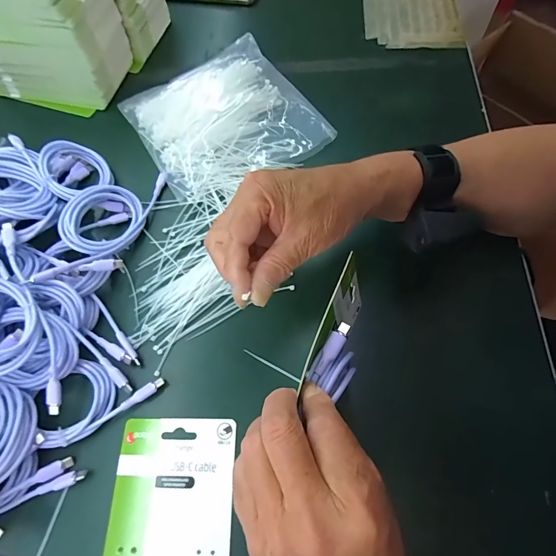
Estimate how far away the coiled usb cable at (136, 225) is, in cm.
39.6
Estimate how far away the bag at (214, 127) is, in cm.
45.4
